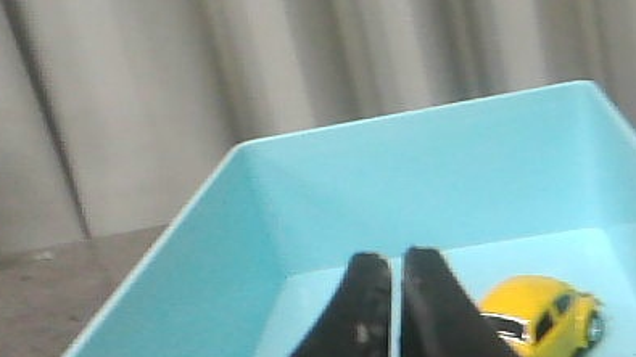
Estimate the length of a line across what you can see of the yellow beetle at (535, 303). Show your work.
Real size ≈ 4.8 cm
Opposite edges: (510, 278), (581, 350)
Size in the image = sqrt((581 - 510)^2 + (350 - 278)^2) = 101 px
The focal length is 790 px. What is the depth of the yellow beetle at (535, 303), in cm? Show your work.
Depth = focal length * real size / size in the image = 790 * 4.8 / 101 = 37.5 cm
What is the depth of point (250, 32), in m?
0.681
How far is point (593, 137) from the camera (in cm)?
48.8
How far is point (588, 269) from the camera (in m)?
0.466
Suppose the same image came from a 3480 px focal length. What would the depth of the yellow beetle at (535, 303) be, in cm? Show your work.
Depth = focal length * real size / size in the image = 3480 * 4.8 / 101 = 165.4 cm
